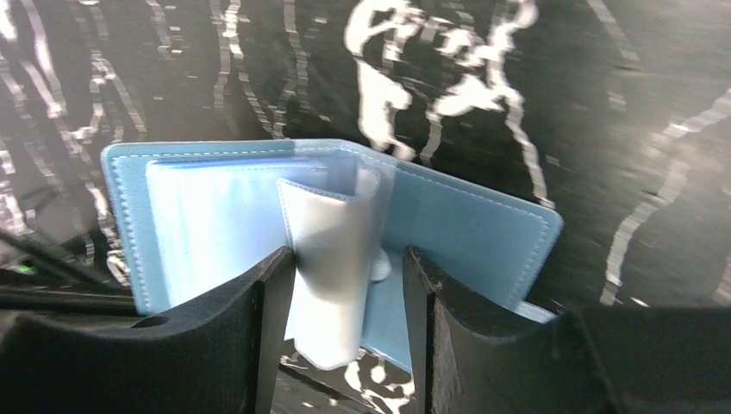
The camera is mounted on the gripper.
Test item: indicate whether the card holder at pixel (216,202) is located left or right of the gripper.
left
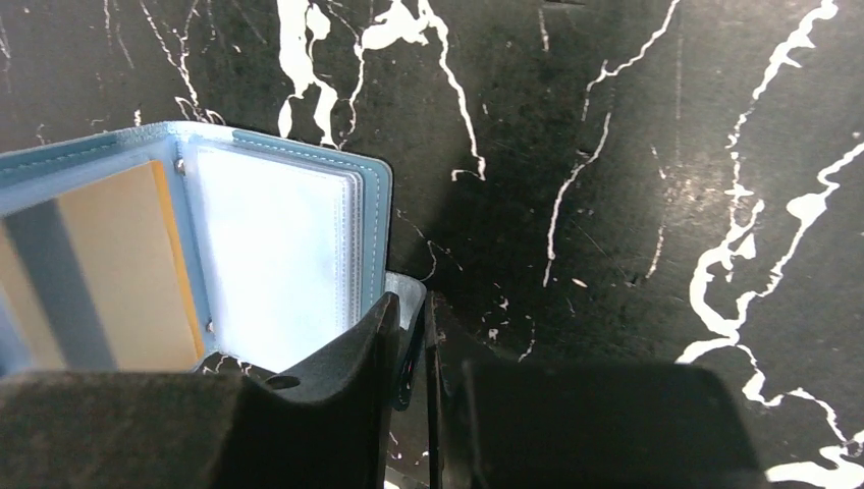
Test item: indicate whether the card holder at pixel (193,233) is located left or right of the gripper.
left
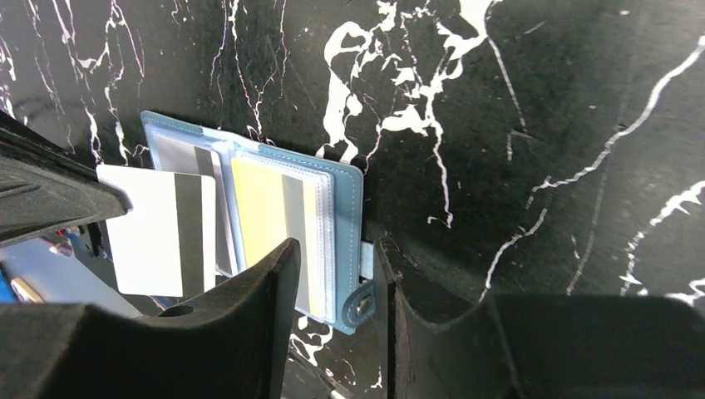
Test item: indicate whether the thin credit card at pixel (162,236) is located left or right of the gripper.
left
